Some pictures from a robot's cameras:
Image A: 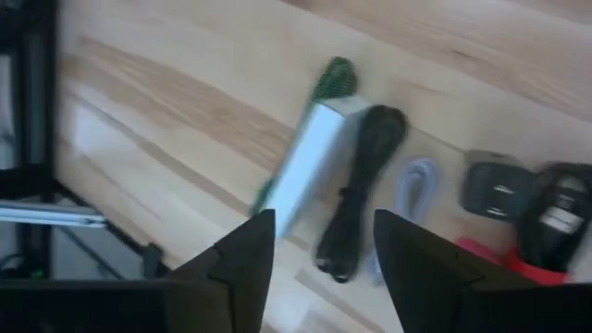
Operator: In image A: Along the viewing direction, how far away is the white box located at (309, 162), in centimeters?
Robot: 16.3
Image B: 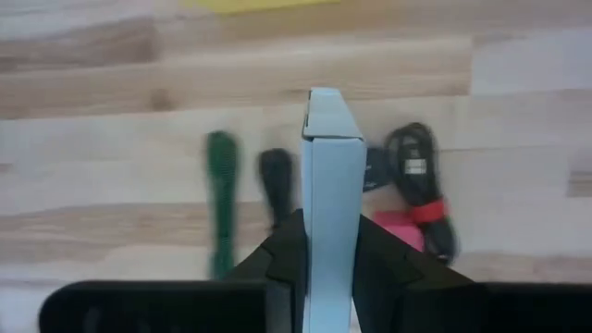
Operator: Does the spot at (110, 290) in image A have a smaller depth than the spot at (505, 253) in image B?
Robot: Yes
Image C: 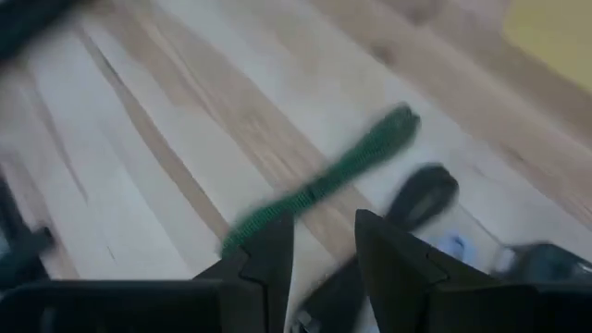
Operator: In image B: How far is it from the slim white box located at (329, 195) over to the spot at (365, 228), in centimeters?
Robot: 1.9
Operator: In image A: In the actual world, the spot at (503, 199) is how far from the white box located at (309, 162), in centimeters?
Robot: 10.8
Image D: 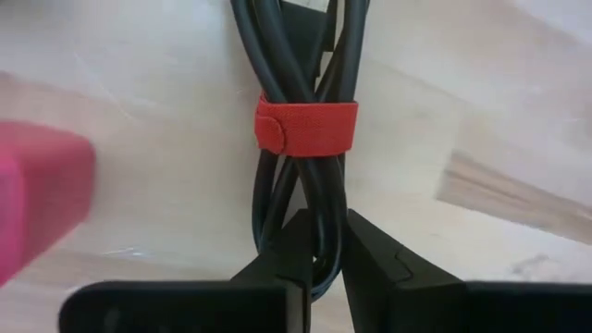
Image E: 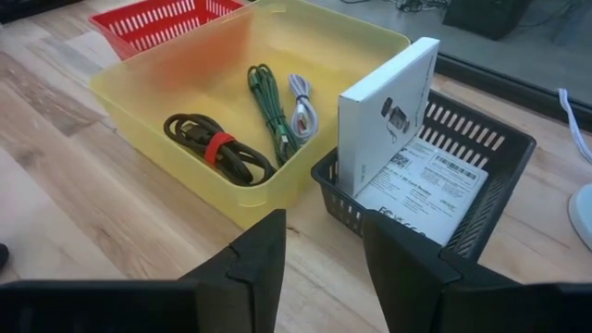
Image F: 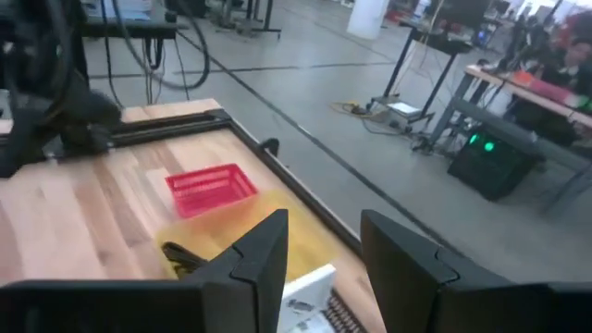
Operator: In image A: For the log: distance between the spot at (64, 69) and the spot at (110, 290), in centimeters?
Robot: 45.0
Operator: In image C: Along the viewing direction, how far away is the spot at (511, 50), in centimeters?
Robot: 22.9
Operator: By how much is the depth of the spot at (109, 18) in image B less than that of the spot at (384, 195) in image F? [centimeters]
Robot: 204.1
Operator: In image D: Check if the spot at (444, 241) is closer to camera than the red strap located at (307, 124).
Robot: No
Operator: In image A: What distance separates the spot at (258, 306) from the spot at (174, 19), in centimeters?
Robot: 28.6
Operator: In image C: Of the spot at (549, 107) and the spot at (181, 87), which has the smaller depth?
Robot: spot at (549, 107)
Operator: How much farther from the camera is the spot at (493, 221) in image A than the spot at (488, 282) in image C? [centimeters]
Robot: 14.9
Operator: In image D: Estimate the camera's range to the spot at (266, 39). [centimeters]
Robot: 7.6
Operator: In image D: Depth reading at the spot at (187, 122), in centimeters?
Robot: 10.5
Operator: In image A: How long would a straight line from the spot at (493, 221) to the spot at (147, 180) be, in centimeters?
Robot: 34.4
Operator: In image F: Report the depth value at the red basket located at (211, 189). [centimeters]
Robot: 64.9
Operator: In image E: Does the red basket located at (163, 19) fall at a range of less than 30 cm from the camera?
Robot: No
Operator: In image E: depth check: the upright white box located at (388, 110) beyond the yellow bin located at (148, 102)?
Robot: No
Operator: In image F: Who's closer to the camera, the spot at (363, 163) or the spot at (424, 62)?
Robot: spot at (363, 163)
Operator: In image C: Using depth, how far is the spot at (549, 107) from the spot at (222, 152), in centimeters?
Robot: 24.7
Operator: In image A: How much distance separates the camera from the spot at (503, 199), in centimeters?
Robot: 16.3
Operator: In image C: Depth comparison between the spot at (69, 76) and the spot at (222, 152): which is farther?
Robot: spot at (69, 76)
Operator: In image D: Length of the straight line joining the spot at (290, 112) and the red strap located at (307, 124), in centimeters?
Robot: 0.6
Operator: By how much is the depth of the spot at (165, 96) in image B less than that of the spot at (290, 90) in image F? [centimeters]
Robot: 321.1
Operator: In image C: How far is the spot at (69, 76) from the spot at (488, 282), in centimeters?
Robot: 38.4
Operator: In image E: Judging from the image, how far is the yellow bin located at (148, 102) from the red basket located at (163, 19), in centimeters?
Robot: 16.1
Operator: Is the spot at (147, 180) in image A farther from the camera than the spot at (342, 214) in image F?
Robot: No
